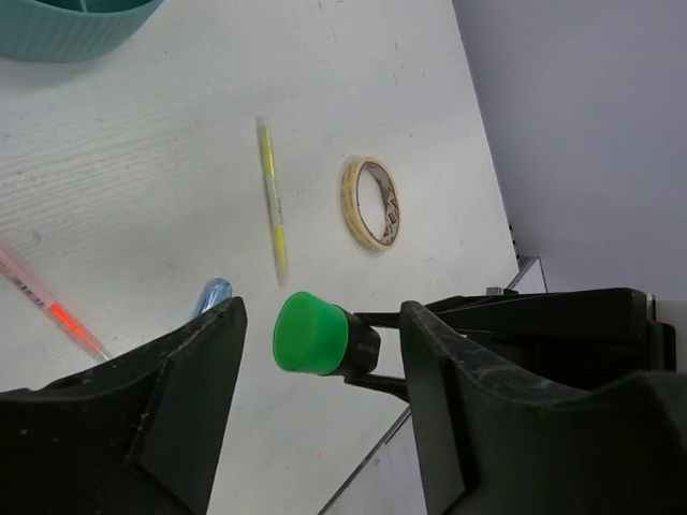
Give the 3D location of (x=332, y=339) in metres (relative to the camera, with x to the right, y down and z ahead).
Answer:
(-0.001, 0.028, 0.151)

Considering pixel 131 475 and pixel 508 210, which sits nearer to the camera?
pixel 131 475

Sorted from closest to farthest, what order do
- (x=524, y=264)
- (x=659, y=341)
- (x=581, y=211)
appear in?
(x=659, y=341) → (x=581, y=211) → (x=524, y=264)

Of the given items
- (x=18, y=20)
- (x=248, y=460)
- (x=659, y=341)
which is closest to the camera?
(x=659, y=341)

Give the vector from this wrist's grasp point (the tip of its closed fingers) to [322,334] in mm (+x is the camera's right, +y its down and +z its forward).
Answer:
(1, 8, -7)

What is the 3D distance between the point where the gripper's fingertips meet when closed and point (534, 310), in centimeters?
9.8

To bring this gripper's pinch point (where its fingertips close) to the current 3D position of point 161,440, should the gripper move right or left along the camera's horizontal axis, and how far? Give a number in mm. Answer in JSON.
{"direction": "left", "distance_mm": 27}

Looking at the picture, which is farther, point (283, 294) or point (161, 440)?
point (283, 294)

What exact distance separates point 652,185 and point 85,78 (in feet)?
2.345

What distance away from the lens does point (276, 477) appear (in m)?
0.393

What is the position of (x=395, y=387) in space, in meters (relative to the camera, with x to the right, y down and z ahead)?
(0.028, 0.060, 0.198)

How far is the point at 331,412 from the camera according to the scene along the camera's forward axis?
0.439 meters

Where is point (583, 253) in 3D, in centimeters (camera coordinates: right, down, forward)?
(42.9, -1.3, 72.3)

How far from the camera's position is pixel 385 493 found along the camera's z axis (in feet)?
1.629

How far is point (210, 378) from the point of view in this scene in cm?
10.8

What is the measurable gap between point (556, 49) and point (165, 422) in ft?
2.341

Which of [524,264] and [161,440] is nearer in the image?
[161,440]

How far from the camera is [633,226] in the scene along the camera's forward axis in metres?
0.653

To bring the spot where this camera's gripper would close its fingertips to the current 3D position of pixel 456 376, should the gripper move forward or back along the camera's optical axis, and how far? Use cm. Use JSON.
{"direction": "back", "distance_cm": 6.9}

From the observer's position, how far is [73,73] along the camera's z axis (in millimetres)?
284

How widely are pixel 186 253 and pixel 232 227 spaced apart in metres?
0.047

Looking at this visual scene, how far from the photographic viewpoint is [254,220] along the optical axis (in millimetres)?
380

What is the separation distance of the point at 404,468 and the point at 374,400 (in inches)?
4.33

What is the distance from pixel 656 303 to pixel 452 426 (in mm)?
152

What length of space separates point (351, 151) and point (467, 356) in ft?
1.304

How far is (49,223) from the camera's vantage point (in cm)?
27.4

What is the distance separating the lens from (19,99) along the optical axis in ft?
0.865
